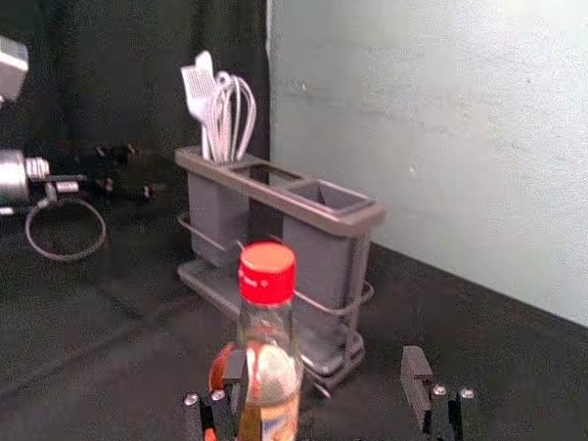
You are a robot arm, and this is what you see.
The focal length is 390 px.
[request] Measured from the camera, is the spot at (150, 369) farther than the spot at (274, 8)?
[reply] no
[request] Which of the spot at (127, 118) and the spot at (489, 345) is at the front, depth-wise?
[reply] the spot at (489, 345)
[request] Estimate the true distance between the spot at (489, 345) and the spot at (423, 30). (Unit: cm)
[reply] roughly 60.4 cm
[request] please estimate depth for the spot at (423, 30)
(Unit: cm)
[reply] roughly 74.0 cm
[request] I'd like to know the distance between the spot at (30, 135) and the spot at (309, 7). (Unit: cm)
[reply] roughly 66.7 cm
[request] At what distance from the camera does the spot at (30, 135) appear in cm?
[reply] roughly 79.2 cm
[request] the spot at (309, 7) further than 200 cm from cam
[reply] no
